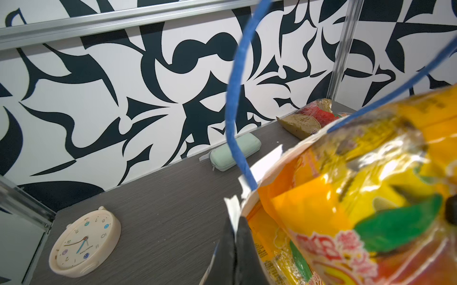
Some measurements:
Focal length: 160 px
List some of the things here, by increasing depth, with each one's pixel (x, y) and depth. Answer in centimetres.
- white alarm clock: [86, 243]; 36.4 cm
- mint green pencil case: [221, 158]; 51.2 cm
- red brown food package: [307, 121]; 55.6 cm

